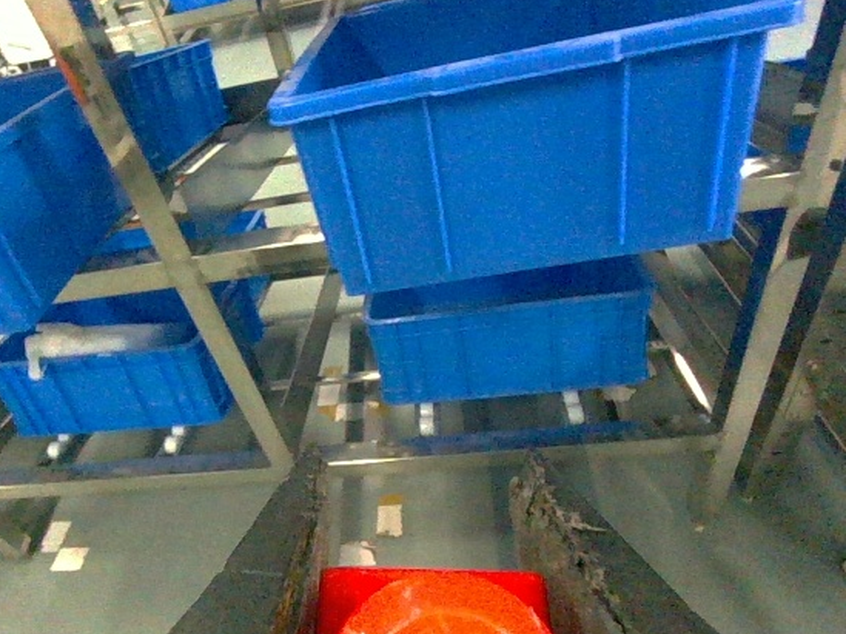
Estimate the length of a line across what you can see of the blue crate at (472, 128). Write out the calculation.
Actual size ≈ 32.1 cm
Edge pixels: (300, 155), (757, 84)
Size in pixels = sqrt((757 - 300)^2 + (155 - 84)^2) = 462 px
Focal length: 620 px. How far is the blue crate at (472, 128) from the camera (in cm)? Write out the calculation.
Distance from the camera = focal length * actual size / size in pixels = 620 * 32.1 / 462 = 43.1 cm
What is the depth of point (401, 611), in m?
0.074
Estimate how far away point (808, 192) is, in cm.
60.7
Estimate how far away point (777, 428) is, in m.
0.913
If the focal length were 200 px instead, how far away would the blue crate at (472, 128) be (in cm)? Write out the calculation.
Distance from the camera = focal length * actual size / size in pixels = 200 * 32.1 / 462 = 13.9 cm
